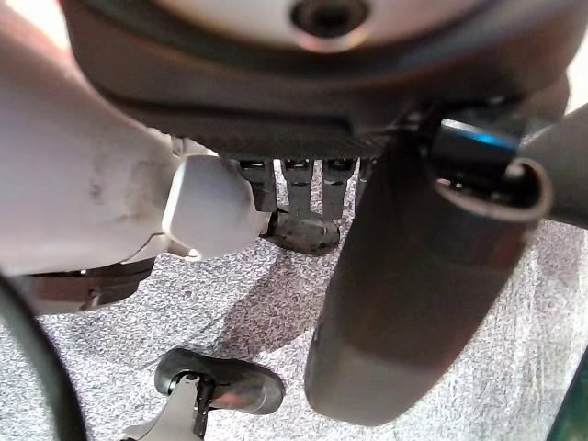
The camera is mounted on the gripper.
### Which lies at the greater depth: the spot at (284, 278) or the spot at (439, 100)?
the spot at (284, 278)

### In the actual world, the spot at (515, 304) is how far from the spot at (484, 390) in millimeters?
around 153 millimeters

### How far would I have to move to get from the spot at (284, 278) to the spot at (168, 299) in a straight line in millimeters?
around 183 millimeters

